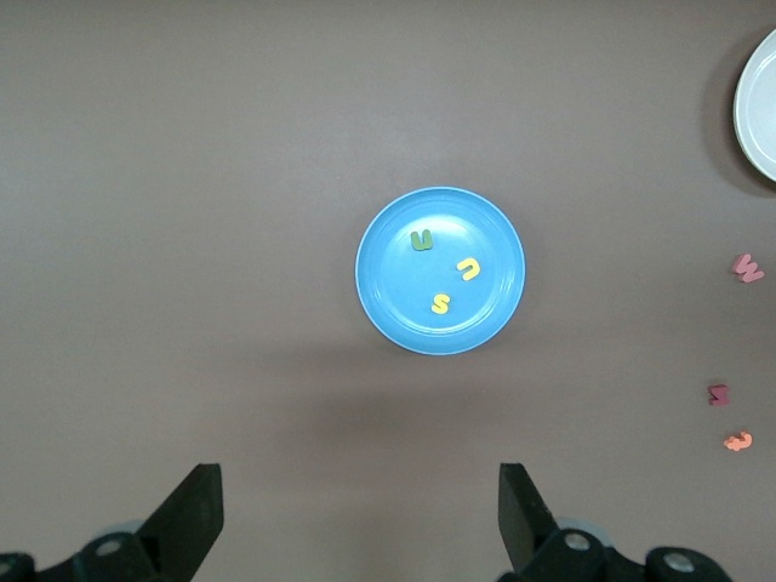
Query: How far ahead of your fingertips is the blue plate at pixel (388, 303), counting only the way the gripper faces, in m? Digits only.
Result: 0.410
